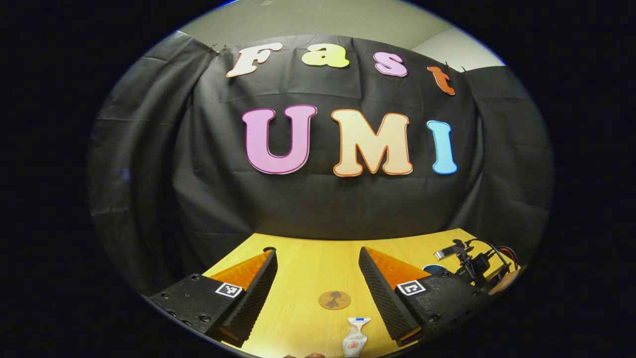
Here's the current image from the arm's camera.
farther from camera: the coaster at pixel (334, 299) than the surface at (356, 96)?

Nope

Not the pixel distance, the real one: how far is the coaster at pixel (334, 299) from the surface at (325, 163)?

Somewhere around 514mm.

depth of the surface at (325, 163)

It's 599mm away.

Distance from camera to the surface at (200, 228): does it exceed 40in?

Nope

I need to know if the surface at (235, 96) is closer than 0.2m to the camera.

Nope

